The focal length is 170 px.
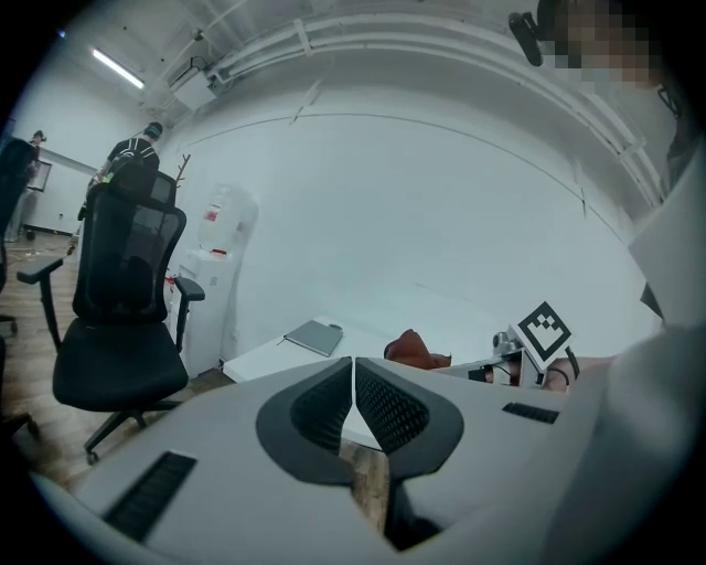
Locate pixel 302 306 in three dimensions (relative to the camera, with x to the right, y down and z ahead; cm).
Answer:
(-29.6, 15.2, 93.1)

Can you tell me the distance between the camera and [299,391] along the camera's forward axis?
0.07 m

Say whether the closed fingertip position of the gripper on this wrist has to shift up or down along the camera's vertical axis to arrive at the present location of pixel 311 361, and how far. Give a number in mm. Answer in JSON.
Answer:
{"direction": "down", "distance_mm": 166}

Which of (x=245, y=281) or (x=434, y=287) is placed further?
(x=245, y=281)

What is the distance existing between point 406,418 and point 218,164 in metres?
2.16

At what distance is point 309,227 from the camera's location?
953 millimetres

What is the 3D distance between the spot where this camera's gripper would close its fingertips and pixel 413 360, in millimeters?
130

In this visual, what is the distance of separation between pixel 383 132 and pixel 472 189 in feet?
2.27

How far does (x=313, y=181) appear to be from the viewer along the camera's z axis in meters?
0.97

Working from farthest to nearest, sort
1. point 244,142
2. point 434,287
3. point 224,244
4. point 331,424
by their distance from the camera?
1. point 244,142
2. point 224,244
3. point 434,287
4. point 331,424

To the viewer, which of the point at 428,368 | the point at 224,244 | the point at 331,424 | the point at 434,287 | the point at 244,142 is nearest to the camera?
the point at 331,424

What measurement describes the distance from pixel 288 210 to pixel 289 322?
28.00 inches

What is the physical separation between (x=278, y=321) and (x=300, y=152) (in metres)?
1.19

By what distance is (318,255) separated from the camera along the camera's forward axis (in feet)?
3.06

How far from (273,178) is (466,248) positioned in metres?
1.35

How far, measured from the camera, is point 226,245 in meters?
0.94

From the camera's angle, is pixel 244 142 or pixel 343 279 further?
pixel 244 142

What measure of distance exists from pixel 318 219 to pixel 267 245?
381 mm

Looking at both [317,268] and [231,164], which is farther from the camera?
[231,164]

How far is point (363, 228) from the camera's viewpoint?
892mm

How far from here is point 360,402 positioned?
96 millimetres

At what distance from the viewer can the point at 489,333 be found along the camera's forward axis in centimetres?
73.6

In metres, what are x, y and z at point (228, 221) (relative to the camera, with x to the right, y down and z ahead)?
(-0.806, -0.378, 0.892)

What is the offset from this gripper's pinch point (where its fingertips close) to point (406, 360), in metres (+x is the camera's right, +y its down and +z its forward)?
(0.063, 0.055, 0.096)

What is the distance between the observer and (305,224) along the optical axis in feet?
3.15

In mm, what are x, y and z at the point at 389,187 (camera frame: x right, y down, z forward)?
(207, -538, 879)

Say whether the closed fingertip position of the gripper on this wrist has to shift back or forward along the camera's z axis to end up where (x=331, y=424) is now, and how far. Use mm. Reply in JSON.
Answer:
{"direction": "back", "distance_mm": 32}
